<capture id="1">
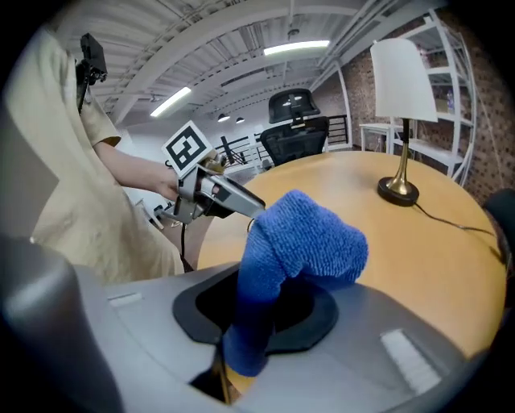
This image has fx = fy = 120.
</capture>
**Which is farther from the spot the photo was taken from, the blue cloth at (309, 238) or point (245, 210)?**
point (245, 210)

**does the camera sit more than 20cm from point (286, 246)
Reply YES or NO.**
NO

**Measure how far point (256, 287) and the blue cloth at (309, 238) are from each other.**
4.8cm

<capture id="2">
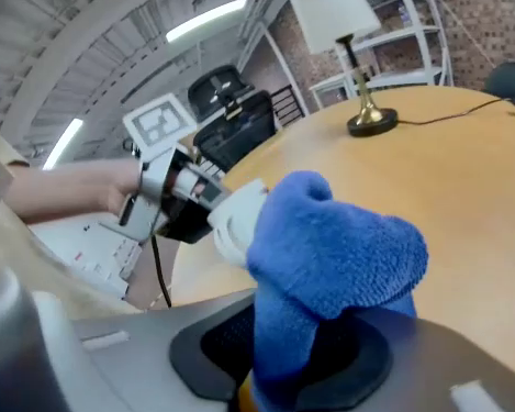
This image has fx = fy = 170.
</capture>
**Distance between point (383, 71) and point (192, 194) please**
269.9cm

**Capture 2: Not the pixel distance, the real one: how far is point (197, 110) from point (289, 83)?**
376.9cm

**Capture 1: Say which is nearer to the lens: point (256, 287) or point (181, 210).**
point (256, 287)

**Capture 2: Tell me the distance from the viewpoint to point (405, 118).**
27.4cm

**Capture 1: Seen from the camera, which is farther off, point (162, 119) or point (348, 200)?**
point (162, 119)

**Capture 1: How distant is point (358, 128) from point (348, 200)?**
379.1cm

